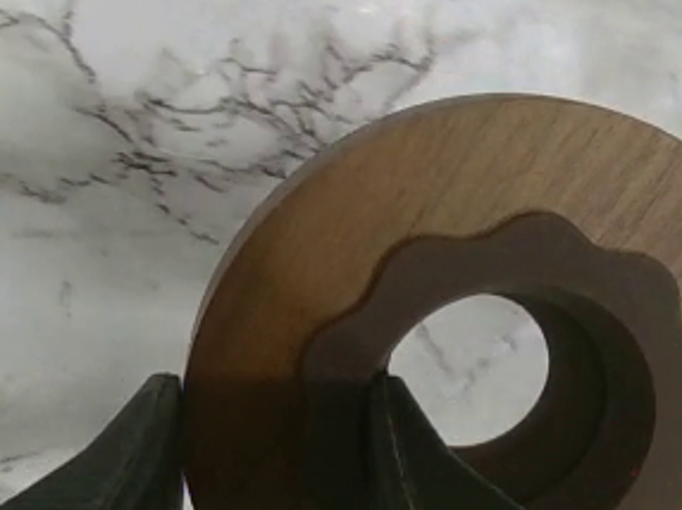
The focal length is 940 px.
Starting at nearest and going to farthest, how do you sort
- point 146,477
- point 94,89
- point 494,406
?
point 146,477 < point 94,89 < point 494,406

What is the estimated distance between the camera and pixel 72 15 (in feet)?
0.737

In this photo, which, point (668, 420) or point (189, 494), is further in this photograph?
point (668, 420)

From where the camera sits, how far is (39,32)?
0.223 meters

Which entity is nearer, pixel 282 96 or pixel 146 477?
pixel 146 477

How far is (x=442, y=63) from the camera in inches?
10.10

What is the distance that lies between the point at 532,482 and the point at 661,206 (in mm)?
53

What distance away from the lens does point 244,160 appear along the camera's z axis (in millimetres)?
245

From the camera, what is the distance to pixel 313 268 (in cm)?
13.4

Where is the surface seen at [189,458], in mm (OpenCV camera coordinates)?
(-19, 26, 118)

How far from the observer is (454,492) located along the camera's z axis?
0.096 meters

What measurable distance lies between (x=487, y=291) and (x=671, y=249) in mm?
29

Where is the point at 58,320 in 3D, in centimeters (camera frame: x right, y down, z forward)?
(-7.3, 1.7, 23.9)

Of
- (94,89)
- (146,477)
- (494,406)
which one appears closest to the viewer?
(146,477)

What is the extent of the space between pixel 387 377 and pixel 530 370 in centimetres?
15.7

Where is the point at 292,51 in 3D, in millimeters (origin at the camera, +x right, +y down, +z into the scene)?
(-13, -53, 243)

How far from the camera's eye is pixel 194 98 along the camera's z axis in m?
0.238

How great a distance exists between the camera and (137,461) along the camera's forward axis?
104 mm

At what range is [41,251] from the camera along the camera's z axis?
0.768ft

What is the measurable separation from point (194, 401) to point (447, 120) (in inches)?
2.13

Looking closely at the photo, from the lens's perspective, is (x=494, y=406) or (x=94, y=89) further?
(x=494, y=406)

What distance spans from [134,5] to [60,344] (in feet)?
0.288

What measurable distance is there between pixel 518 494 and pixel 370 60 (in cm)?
13.2
